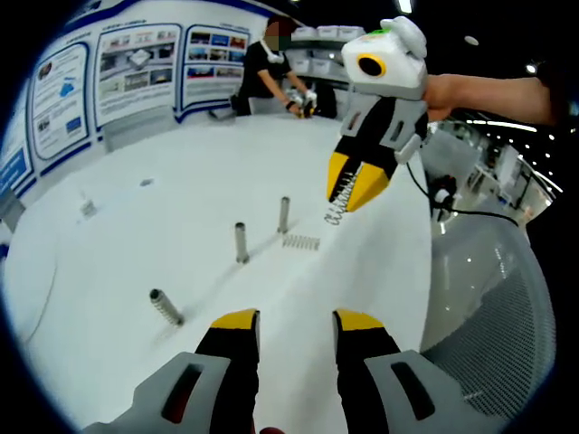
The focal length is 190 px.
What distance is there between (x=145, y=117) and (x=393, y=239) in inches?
44.34

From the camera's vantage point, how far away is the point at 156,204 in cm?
29.9

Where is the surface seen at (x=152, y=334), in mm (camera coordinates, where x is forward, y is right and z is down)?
(134, -147, 118)

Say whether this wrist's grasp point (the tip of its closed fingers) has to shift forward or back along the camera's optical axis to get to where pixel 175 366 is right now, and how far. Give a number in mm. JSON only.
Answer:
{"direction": "back", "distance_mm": 72}

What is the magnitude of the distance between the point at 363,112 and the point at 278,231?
7.86 inches

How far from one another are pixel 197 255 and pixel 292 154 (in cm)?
44.8

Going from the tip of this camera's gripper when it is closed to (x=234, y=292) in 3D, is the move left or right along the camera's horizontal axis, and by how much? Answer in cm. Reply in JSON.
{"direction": "left", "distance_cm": 6.9}

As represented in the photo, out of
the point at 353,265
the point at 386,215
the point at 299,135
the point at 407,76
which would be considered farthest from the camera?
the point at 299,135

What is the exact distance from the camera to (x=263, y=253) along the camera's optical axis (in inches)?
9.86

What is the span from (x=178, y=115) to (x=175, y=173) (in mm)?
1907

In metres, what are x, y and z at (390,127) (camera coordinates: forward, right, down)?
(0.144, 0.089, -0.086)

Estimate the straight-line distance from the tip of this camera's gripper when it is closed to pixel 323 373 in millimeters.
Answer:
92

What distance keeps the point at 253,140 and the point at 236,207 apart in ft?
1.443

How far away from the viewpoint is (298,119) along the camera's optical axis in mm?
1225

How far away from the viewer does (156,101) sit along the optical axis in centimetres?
131.7

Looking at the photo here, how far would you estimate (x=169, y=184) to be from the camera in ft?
1.175

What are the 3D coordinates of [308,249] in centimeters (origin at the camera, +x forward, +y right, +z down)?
(26.7, 2.3, 3.9)

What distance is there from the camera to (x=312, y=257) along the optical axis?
25.6cm

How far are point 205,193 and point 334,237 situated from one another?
0.253 m

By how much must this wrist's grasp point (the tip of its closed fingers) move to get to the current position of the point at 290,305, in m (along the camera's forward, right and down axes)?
(0.080, -0.006, 0.033)

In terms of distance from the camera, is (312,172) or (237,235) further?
(312,172)

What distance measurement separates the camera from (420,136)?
0.434 ft

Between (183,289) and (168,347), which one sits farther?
(183,289)

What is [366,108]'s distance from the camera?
0.534ft

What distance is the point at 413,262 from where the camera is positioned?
265 millimetres

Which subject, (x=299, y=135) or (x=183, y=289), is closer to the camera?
(x=183, y=289)

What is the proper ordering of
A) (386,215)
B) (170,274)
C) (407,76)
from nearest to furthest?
(407,76), (170,274), (386,215)
